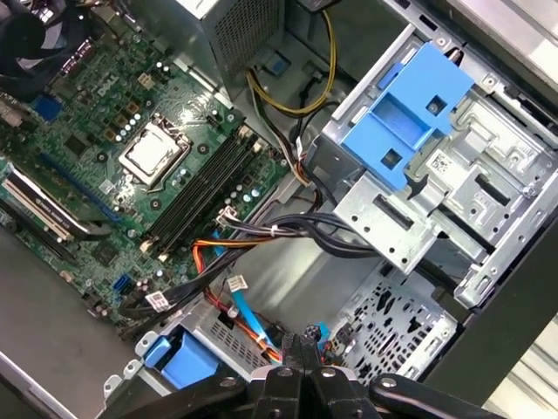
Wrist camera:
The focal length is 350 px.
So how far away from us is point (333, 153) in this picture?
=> The depth of point (333, 153) is 234 millimetres.
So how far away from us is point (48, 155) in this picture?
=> The depth of point (48, 155) is 353 millimetres.
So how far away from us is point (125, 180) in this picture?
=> The depth of point (125, 180) is 353 millimetres.
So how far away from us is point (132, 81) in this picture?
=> The depth of point (132, 81) is 358 millimetres.
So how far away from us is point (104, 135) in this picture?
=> The depth of point (104, 135) is 350 millimetres.
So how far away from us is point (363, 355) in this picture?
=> The depth of point (363, 355) is 279 millimetres.
